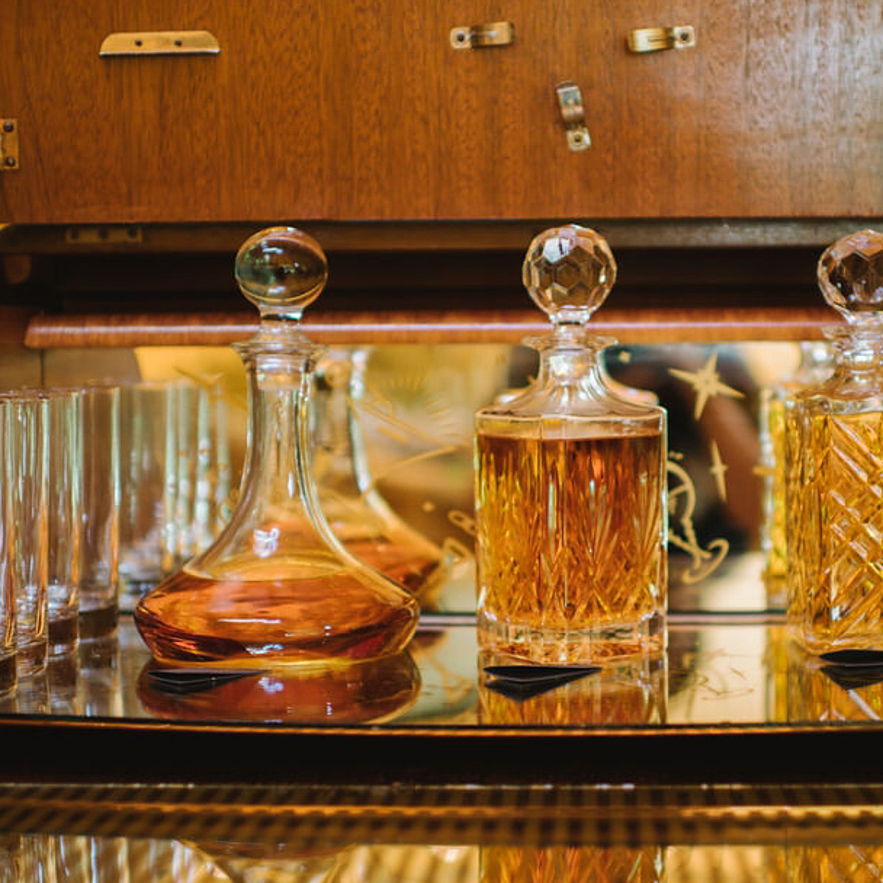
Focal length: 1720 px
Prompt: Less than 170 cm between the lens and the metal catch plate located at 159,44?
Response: yes

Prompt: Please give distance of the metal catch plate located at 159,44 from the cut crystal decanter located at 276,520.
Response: 30 cm

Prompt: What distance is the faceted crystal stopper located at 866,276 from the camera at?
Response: 95 cm

